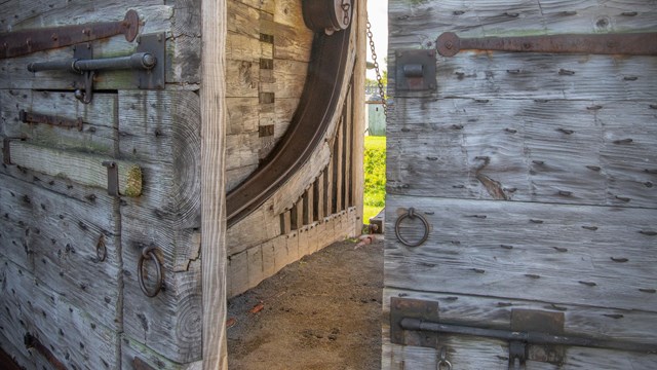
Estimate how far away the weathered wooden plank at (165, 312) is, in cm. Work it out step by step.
Opposite edges: (172, 270), (173, 362)
True size ≈ 34.5 cm
Apparent size = √((173 - 172)² + (362 - 270)²) = 92 px
Focal length ≈ 680 px
Distance from the camera = focal length · true size / apparent size = 680 · 34.5 / 92 = 255.0 cm
